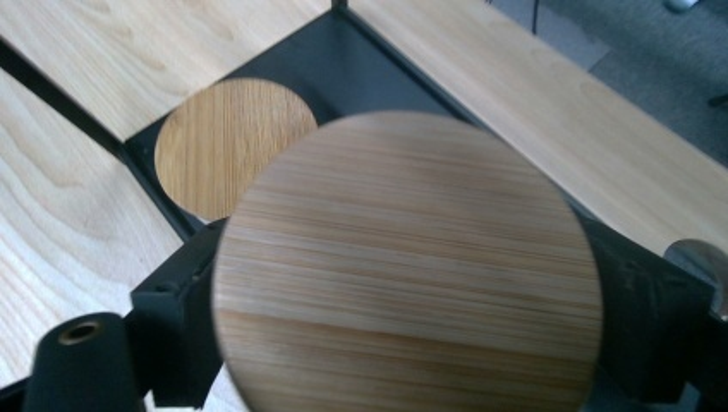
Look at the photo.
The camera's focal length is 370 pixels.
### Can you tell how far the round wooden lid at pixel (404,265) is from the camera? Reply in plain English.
Looking through the camera, the round wooden lid at pixel (404,265) is about 0.070 m away.

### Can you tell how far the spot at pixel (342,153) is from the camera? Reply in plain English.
Looking through the camera, the spot at pixel (342,153) is about 0.076 m away.

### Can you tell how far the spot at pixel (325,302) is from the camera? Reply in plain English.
Looking through the camera, the spot at pixel (325,302) is about 0.067 m away.

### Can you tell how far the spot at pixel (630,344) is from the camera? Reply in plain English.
Looking through the camera, the spot at pixel (630,344) is about 0.068 m away.

